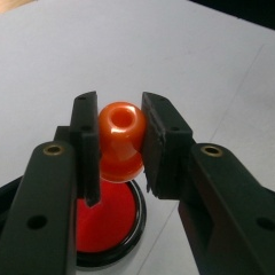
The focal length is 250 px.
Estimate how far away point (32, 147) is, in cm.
18.7
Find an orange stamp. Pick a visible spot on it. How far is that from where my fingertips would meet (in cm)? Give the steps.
Where the fingertips would meet: at (112, 126), depth ≈ 10.8 cm
Orange stamp: at (121, 140), depth ≈ 9.5 cm
Ahead = object depth − fingertip depth = 9.5 − 10.8 = -1.3 cm
Right of the fingertips ≈ 0.3 cm
Down from the fingertips ≈ 0.6 cm
Straight-line distance = √(ahead² + right² + down²) = √((-1.3)² + 0.3² + 0.6²) = 1.5 cm
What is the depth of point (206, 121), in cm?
22.8
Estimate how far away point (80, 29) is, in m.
0.314
